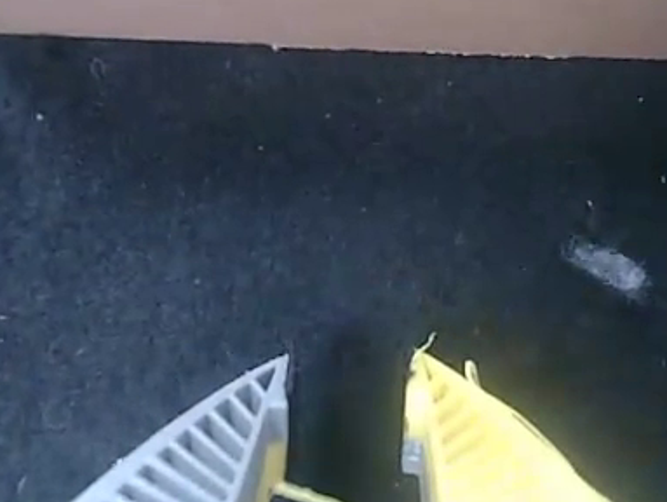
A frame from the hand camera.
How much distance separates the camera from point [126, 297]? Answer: 14.5 centimeters
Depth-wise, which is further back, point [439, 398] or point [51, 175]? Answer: Point [51, 175]
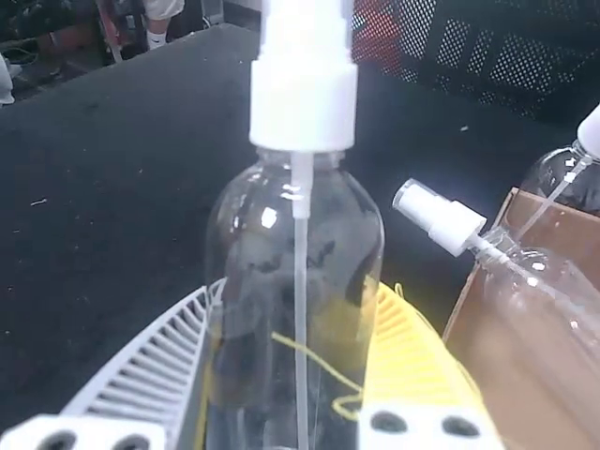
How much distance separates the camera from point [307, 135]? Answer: 8.5 centimeters
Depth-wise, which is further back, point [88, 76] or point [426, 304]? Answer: Point [88, 76]
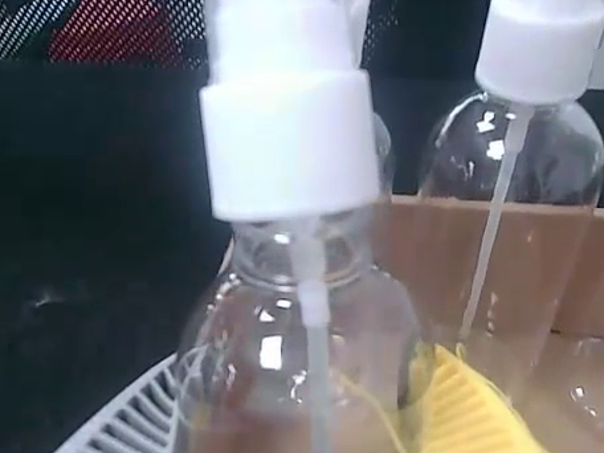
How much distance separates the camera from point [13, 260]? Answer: 25.8 centimeters
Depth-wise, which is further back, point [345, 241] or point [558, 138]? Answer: Point [558, 138]
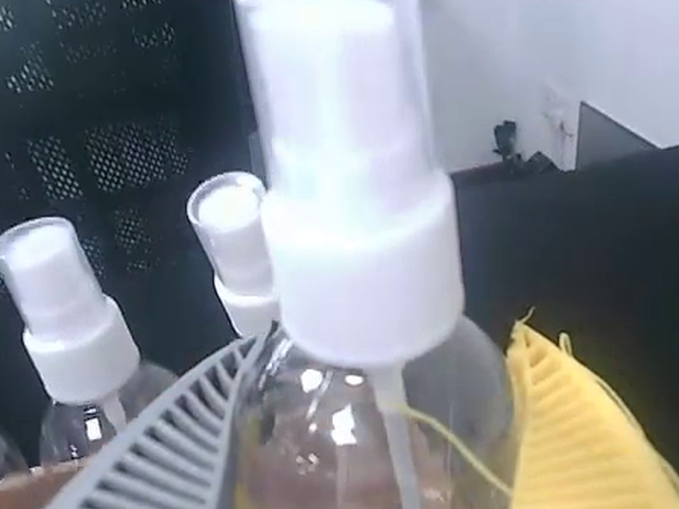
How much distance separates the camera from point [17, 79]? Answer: 28.4 centimeters
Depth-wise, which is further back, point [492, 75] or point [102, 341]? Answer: Point [492, 75]
